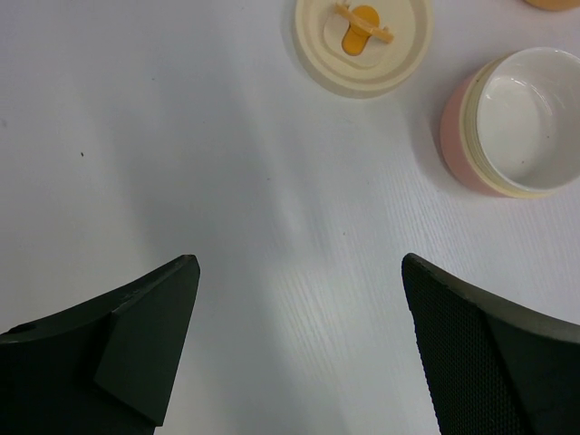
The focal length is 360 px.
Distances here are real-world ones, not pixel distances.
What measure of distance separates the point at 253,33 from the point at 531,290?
0.34 meters

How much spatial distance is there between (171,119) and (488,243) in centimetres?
29.6

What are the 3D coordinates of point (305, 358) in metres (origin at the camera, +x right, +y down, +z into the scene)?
(0.010, 0.120, 0.302)

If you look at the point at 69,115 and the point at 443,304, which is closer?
the point at 443,304

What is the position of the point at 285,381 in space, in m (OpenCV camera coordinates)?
(-0.008, 0.139, 0.301)

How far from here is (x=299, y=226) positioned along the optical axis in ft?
0.98

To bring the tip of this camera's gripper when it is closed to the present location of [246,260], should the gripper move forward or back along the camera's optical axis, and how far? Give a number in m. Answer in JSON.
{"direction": "forward", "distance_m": 0.146}

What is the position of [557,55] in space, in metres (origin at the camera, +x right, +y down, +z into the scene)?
(0.197, -0.122, 0.263)

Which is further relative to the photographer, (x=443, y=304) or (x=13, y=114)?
(x=13, y=114)

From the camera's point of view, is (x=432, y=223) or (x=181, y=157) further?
(x=432, y=223)

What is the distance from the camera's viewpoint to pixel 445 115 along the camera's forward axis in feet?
0.98

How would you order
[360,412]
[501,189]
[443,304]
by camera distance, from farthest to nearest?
[360,412]
[501,189]
[443,304]

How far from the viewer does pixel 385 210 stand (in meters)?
0.31

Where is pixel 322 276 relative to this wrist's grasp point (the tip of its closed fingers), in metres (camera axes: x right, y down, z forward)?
(0.022, 0.031, 0.153)

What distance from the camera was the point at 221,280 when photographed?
29.4cm

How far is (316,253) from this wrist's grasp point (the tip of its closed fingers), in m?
0.15

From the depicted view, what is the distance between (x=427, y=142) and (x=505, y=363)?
26.5cm

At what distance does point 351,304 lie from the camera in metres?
0.30

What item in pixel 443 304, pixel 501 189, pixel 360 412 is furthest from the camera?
pixel 360 412

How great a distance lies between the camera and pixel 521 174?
0.995 feet

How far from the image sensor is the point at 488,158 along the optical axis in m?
0.26

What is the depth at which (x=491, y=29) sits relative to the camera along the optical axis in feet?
1.02

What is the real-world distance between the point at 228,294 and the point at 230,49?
0.664 ft

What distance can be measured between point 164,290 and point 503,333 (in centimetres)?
9.6

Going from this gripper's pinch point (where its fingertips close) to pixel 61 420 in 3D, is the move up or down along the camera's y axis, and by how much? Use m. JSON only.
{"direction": "down", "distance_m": 0.022}

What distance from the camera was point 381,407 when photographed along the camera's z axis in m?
0.31

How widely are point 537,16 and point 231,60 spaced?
0.912 feet
